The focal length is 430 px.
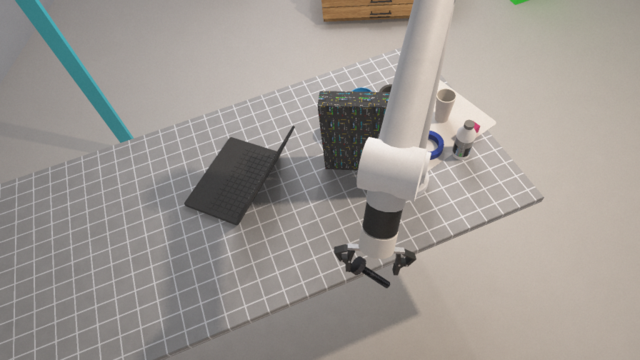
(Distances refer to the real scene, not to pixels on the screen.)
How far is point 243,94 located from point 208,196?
63.49 inches

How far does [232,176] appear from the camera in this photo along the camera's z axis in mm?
1439

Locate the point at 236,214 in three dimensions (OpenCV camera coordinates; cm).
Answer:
(-26.3, 10.9, 135.5)

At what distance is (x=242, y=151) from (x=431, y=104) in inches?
27.37

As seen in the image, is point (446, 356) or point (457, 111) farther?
point (446, 356)

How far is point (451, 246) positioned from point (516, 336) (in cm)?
48.4

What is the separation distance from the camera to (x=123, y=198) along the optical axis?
4.733ft

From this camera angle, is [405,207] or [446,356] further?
[446,356]

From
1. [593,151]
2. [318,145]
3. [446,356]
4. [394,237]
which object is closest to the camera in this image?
[394,237]

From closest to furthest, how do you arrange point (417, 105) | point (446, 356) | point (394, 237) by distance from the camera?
1. point (417, 105)
2. point (394, 237)
3. point (446, 356)

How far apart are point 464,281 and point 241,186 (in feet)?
4.026

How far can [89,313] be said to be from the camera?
122.8cm

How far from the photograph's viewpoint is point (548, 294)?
1.984 metres

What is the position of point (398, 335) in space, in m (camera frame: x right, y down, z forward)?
(0.351, 0.697, 1.939)

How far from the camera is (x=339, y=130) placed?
1265 mm

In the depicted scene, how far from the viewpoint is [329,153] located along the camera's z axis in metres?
1.365

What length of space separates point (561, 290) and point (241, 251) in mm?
1545

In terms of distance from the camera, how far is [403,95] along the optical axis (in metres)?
0.766

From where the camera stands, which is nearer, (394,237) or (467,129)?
(394,237)

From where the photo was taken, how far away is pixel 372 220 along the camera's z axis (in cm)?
80.7

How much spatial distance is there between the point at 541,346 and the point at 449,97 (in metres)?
1.192

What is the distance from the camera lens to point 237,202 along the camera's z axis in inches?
54.32

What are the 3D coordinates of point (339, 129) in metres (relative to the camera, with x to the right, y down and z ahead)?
(0.057, -0.147, 1.262)
